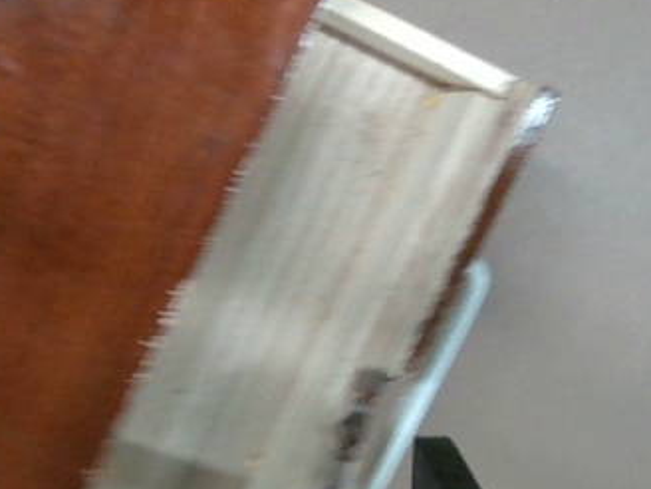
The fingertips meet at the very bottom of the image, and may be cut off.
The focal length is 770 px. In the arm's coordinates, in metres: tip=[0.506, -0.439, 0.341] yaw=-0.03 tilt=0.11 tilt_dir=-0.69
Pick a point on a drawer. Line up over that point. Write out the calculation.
Drawer: at (338, 267)
Going straight down, the gripper lands at: (178, 292)
Offset right in the picture ≈ 0.085 m
Offset up in the picture ≈ -0.020 m (measured in the arm's xy plane; from this camera angle, the point appears above the landing spot)
Picture right, in the arm's axes = (cos(yaw), sin(yaw)) = (cos(-0.03), sin(-0.03)) = (1.000, -0.030)
Picture up, in the arm's axes = (-sin(yaw), cos(yaw)) = (0.030, 1.000)
Move = offset right × picture right + offset up × picture up = 0.085 × (1.000, -0.030) + (-0.020) × (0.030, 1.000) = (0.084, -0.023) m
Target = tip + move = (0.506, -0.439) + (0.084, -0.023) = (0.590, -0.462) m
Distance to move = √(0.084² + (-0.023)²) = 0.087 m
Lined up to begin with (within 0.02 m)? 0.087 ≥ 0.02, so no
